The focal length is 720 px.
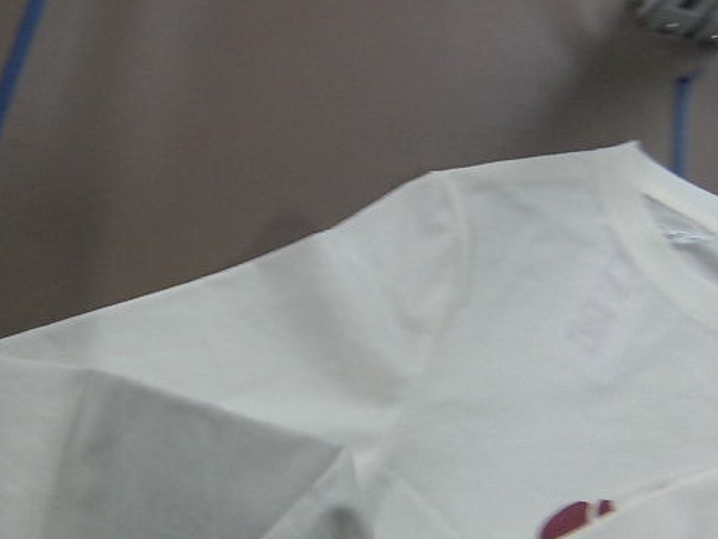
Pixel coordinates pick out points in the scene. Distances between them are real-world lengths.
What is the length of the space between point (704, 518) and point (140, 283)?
12.47 inches

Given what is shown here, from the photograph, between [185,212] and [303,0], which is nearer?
[185,212]

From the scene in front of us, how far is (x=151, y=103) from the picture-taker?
395 mm

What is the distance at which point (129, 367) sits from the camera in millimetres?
348

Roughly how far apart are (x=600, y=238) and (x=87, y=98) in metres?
0.301

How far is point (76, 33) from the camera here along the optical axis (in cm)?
39.8

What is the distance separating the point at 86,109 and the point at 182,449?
19.1 centimetres

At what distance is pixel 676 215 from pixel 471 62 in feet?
0.505

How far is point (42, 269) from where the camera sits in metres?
0.354

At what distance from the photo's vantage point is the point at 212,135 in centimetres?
39.8

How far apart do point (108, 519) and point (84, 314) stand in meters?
0.099

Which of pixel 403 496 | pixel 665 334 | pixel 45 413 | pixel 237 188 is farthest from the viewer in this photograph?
pixel 665 334

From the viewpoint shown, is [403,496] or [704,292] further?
[704,292]

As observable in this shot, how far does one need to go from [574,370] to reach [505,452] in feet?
0.204

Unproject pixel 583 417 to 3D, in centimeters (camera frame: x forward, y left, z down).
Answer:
(39.4, -12.0, 7.9)

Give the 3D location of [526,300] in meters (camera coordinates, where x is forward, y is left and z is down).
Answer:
(0.409, -0.092, 0.017)

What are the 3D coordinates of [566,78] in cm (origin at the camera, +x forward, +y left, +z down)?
(46.3, -12.9, -11.9)

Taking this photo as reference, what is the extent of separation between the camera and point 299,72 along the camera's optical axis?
16.64 inches

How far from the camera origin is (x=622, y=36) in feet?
1.587

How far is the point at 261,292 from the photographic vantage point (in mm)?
375

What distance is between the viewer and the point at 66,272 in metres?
0.356

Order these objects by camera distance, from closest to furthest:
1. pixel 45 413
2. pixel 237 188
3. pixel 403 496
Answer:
1. pixel 45 413
2. pixel 403 496
3. pixel 237 188
